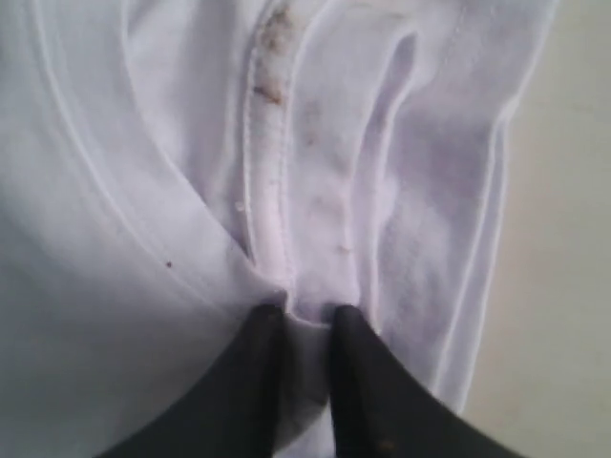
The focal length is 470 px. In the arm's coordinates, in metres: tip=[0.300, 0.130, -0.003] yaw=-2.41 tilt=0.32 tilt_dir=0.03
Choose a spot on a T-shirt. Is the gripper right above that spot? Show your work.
T-shirt: pixel (305, 315)
Spot straight below the gripper: (301, 335)
Error right in the picture ≈ 0.004 m
Error up in the picture ≈ 0.010 m
Picture right, in the arm's axes = (cos(yaw), sin(yaw)) = (cos(-2.41), sin(-2.41)) = (-0.744, -0.668)
Picture up, in the arm's axes = (-sin(yaw), cos(yaw)) = (0.668, -0.744)
Move = error right * picture right + error up * picture up = 0.004 * (-0.744, -0.668) + 0.010 * (0.668, -0.744) = (0.004, -0.010) m
New position = tip + move = (0.300, 0.130) + (0.004, -0.010) = (0.304, 0.120) m
Length of the move = sqrt(0.004^2 + (-0.010)^2) = 0.011 m
Lined up (within 0.02 m)? 0.011 < 0.02, so yes
